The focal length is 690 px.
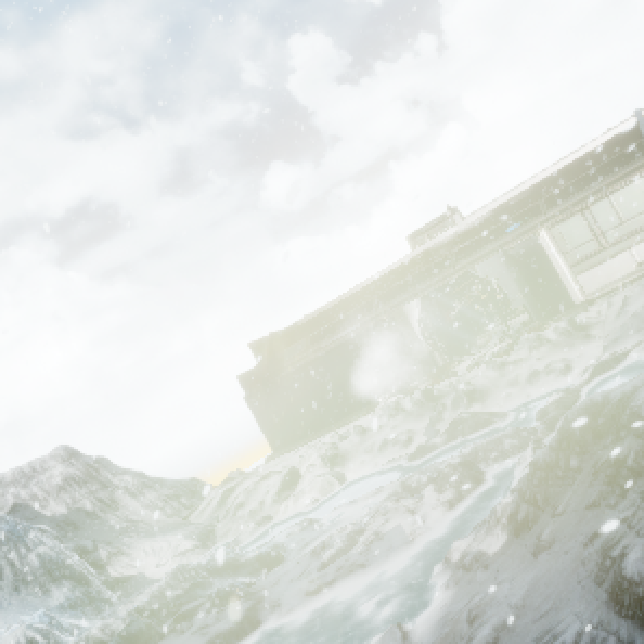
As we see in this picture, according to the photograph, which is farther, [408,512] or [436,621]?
[408,512]

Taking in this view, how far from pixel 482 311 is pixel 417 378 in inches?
296

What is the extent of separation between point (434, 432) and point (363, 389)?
714 centimetres

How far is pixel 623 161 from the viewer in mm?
27640

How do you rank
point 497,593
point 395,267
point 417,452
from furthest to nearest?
1. point 395,267
2. point 417,452
3. point 497,593

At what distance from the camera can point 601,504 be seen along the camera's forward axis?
7450mm

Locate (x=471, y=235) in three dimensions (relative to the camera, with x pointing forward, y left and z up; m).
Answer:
(25.89, -5.58, 3.18)

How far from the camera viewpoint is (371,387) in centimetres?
2664

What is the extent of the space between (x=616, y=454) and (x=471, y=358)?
53.7 feet

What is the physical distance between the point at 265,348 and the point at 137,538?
10814mm

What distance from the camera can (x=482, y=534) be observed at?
960 cm

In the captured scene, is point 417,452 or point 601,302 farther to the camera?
point 601,302

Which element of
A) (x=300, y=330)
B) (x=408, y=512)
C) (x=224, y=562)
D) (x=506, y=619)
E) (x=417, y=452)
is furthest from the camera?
(x=300, y=330)

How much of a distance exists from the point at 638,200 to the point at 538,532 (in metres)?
15.8

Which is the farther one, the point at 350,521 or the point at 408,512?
the point at 350,521

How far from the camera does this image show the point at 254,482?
77.5ft

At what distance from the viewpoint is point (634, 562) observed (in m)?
5.95

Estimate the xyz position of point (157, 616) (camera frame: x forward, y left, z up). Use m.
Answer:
(13.53, 3.23, -5.81)

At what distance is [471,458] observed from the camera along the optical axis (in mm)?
14246

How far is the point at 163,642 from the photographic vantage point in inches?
498

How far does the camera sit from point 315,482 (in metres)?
20.5

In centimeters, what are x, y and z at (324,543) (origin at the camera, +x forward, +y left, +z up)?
(1390, -5, -448)

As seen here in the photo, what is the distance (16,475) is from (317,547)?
1795 centimetres
